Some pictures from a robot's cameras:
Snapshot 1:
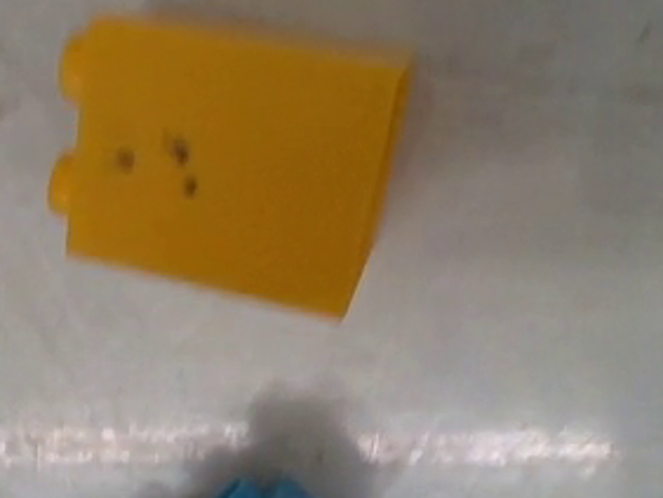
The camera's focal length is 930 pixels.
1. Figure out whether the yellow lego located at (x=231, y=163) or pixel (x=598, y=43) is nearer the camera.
The yellow lego located at (x=231, y=163).
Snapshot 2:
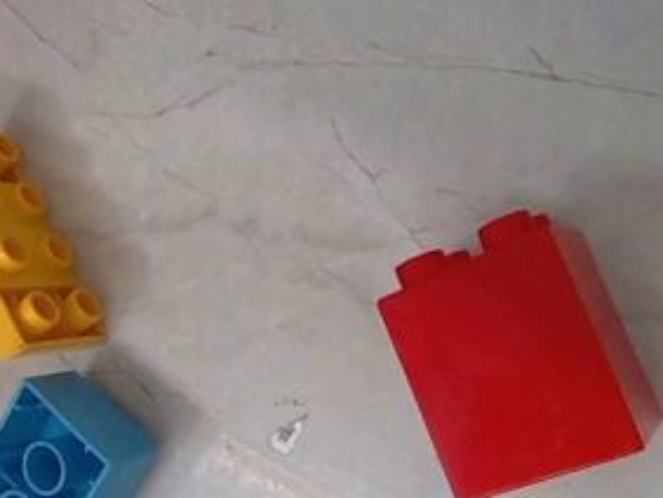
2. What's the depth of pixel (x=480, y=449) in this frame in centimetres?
15.8 cm.
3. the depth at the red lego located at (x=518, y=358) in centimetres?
15.6 cm.
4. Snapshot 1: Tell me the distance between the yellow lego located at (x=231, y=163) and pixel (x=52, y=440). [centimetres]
7.9 cm.
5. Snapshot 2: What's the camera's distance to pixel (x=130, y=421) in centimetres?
22.4 cm.
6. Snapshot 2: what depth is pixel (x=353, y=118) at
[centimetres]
20.1 cm.
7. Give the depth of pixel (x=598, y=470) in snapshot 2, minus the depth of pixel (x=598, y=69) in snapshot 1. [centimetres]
4.4 cm.
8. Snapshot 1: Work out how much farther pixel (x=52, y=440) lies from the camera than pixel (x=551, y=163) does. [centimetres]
2.3 cm.
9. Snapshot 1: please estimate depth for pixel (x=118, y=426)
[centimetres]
16.2 cm.
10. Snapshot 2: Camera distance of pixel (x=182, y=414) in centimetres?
21.8 cm.
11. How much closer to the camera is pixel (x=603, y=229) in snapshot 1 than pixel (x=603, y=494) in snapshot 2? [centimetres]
3.8 cm.
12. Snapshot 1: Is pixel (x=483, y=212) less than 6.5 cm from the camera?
No.
